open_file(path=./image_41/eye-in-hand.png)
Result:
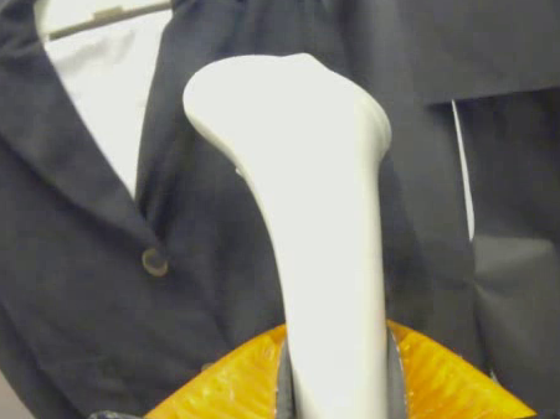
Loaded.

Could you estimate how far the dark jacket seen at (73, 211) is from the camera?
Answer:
291 millimetres
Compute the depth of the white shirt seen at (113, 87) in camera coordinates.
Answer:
303 millimetres
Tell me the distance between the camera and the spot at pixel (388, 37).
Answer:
868 millimetres
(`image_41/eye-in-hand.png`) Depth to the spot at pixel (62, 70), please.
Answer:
286 millimetres
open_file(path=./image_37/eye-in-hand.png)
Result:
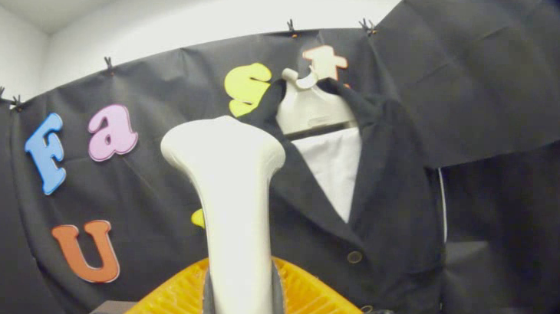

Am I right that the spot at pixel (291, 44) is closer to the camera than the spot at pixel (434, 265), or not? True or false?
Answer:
false
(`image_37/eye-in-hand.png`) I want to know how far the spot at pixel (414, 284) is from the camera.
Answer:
326 millimetres
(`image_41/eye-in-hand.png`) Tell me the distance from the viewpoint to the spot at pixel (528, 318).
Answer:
849 millimetres
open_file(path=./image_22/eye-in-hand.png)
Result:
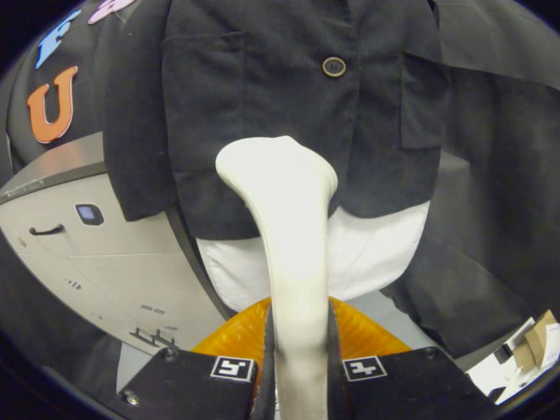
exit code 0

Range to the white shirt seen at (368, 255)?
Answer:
297 millimetres
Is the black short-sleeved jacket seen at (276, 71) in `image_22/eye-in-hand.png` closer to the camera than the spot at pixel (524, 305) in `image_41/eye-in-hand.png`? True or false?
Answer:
true
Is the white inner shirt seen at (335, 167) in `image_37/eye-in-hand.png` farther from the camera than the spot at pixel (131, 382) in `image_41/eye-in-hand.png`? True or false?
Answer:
true
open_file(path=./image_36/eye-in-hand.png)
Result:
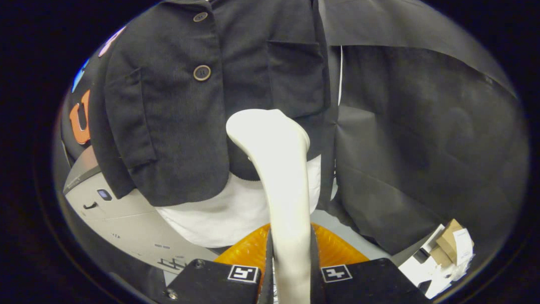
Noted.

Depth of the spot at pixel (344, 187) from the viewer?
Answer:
970 millimetres
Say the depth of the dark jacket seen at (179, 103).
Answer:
169 millimetres
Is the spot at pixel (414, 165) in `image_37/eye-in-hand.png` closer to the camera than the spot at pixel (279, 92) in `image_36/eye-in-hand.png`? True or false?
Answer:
false
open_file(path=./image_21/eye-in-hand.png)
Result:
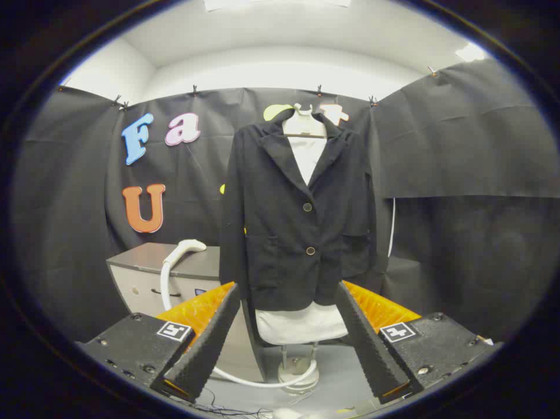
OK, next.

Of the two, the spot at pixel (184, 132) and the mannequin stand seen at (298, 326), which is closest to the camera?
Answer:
the mannequin stand seen at (298, 326)
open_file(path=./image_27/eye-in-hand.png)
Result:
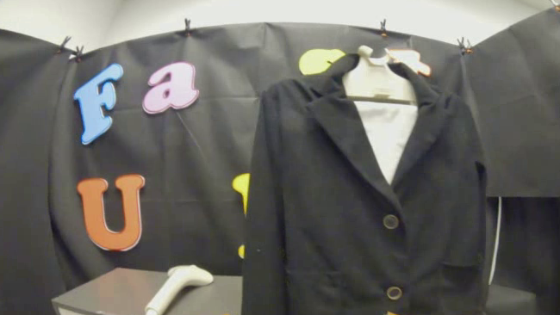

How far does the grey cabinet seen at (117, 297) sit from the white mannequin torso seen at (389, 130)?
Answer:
692 millimetres
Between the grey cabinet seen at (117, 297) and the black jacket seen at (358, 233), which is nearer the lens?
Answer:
the black jacket
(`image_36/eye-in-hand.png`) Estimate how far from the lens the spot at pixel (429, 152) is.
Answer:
424 millimetres
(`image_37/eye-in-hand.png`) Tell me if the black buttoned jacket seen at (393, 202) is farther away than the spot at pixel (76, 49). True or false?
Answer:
false
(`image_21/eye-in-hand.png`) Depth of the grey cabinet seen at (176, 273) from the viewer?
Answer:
476 millimetres
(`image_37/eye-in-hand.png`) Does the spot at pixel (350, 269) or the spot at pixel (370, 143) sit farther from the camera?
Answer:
the spot at pixel (370, 143)
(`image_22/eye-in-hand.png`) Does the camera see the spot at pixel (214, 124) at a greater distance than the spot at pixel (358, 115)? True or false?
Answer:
false
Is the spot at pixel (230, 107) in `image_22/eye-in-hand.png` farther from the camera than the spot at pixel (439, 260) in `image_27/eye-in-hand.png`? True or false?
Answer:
false
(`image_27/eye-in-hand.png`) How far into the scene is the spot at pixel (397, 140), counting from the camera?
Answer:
435 millimetres
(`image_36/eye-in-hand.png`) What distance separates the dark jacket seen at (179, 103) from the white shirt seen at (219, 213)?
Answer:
204 millimetres
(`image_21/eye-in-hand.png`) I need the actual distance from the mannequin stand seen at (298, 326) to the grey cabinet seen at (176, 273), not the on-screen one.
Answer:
406 millimetres
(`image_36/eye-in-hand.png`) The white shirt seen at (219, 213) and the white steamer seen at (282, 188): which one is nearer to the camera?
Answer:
the white steamer
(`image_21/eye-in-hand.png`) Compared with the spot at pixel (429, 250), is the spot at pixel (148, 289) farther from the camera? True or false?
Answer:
false
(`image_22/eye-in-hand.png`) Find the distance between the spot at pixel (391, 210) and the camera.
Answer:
272 millimetres
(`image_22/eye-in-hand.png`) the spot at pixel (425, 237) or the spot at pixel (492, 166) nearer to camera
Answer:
the spot at pixel (492, 166)
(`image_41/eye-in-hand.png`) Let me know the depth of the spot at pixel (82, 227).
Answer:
293 millimetres
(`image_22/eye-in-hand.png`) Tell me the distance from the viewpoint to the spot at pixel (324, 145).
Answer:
202 millimetres
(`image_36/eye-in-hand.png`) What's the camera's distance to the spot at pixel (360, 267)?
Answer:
51 millimetres
